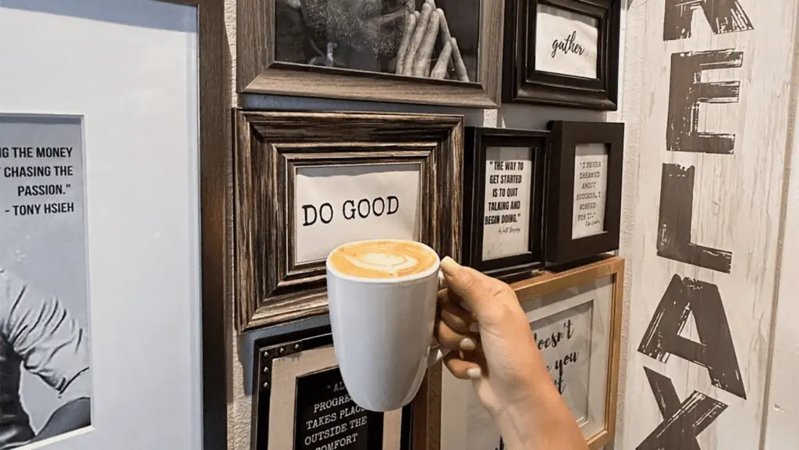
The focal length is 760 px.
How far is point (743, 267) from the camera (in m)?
0.79
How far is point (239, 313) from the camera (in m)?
0.59
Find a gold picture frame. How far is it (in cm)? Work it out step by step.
Location: (547, 317)
Edge pixels: (427, 448), (623, 288)
Span in pixels = sqrt((623 - 427)^2 + (448 - 288)^2) = 253 px
Real span: about 28.0 cm
Depth = focal length * real span / span in pixels = 760 * 28.0 / 253 = 84.1 cm
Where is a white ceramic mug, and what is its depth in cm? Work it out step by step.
Location: (385, 332)
Edge pixels: (381, 411), (386, 239)
Span in pixels = sqrt((386 - 381)^2 + (411 - 239)^2) = 172 px
Real span: about 12.0 cm
Depth = focal length * real span / span in pixels = 760 * 12.0 / 172 = 53.0 cm
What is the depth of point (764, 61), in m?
0.75
